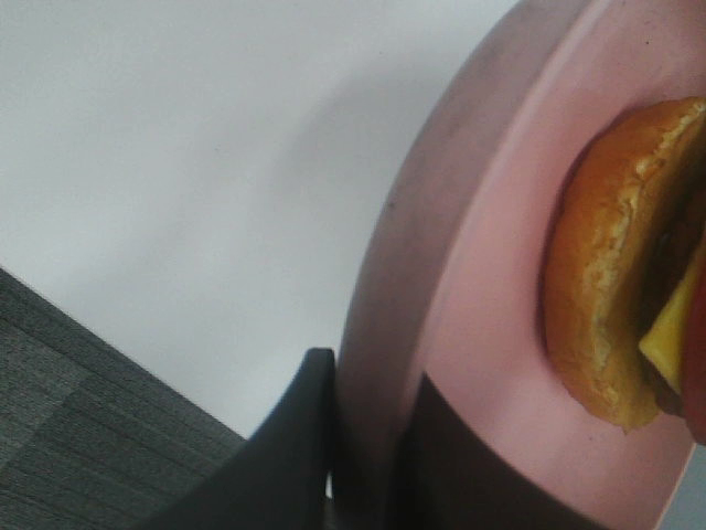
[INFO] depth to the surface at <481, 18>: 304 mm.
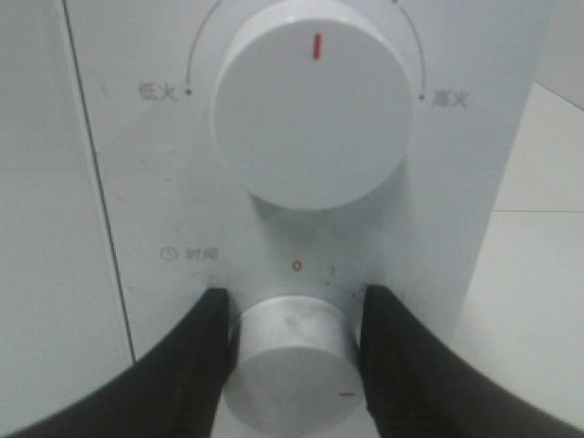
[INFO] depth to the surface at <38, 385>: 139 mm.
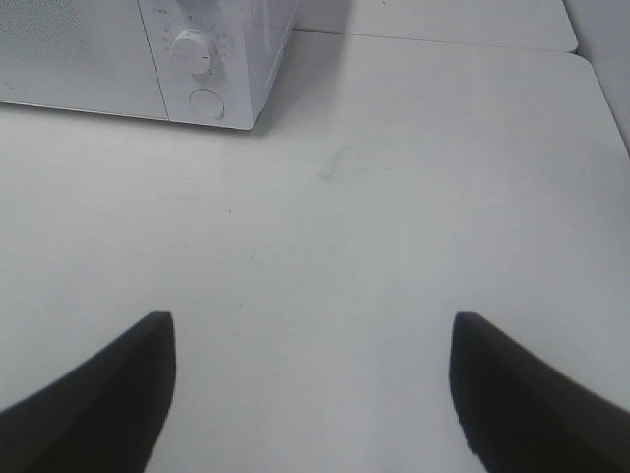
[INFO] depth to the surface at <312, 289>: 413 mm.
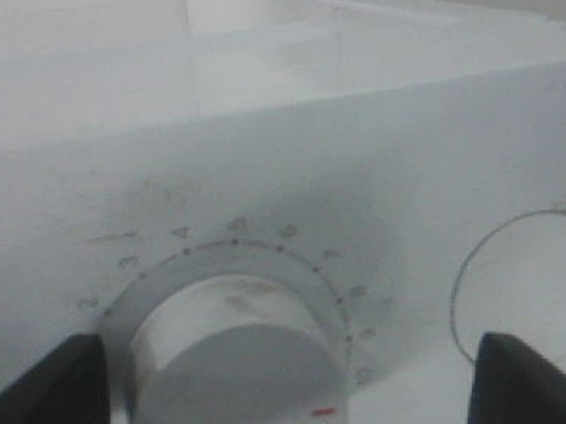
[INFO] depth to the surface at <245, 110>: 121 mm.
